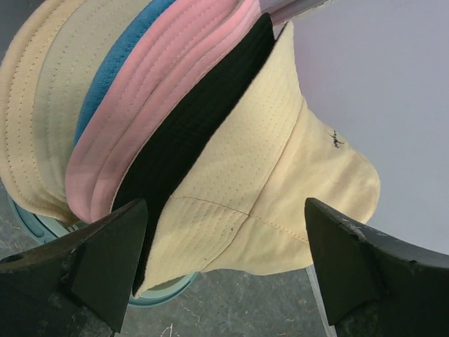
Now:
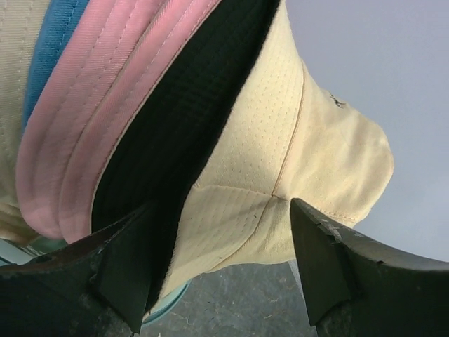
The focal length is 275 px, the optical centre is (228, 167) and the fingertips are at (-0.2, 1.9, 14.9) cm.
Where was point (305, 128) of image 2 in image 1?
[289, 163]
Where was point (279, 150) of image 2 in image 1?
[259, 179]
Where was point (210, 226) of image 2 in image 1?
[188, 229]
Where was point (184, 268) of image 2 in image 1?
[174, 262]
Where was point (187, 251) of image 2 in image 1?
[170, 246]
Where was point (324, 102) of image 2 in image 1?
[317, 141]
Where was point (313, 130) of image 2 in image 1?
[297, 165]
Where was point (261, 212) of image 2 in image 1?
[238, 227]
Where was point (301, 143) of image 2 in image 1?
[282, 175]
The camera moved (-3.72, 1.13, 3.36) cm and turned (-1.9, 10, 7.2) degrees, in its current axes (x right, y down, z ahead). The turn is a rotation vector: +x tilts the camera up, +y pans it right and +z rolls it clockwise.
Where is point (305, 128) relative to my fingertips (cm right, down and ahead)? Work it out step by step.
Same point in image 1: (289, 163)
Lens distortion: small
Without the rotation = (289, 163) rotated by (1.9, -10, -7.2) degrees = (239, 150)
Parallax in x = 239 - 305 = -66 px
Pixels from centre = 239 - 228 = 11 px
Depth = (focal length · move right - pixels from centre · move ahead) / parallax = (275 · (-3.72) - 11 · 3.36) / (-66) = (-1023 - 36.96) / (-66) = -1059.96 / (-66) = 16.1 cm
Right of the camera = (x - centre x) · depth / focal length = (305 - 228) · 16.1 / 275 = 4.5 cm
Down from the camera = (y - centre y) · depth / focal length = (128 - 167) · 16.1 / 275 = -2.3 cm
Offset = (right, down, depth) - fingertips = (4.5, -2.3, 16.1) - (-0.2, 1.9, 14.9) = (4.7, -4.2, 1.2) cm
Between the fingers? no
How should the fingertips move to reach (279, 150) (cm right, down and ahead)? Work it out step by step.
Same point in image 1: (259, 179)
Lens distortion: small
Without the rotation = (259, 179) rotated by (1.9, -10, -7.2) degrees = (212, 169)
Parallax in x = 212 - 279 = -67 px
Pixels from centre = 212 - 228 = -16 px
Depth = (focal length · move right - pixels from centre · move ahead) / parallax = (275 · (-3.72) - (-16) · 3.36) / (-67) = (-1023 - (-53.76)) / (-67) = -969.24 / (-67) = 14.5 cm
Right of the camera = (x - centre x) · depth / focal length = (279 - 228) · 14.5 / 275 = 2.7 cm
Down from the camera = (y - centre y) · depth / focal length = (150 - 167) · 14.5 / 275 = -0.9 cm
Offset = (right, down, depth) - fingertips = (2.7, -0.9, 14.5) - (-0.2, 1.9, 14.9) = (2.9, -2.8, -0.4) cm
Between the fingers? no
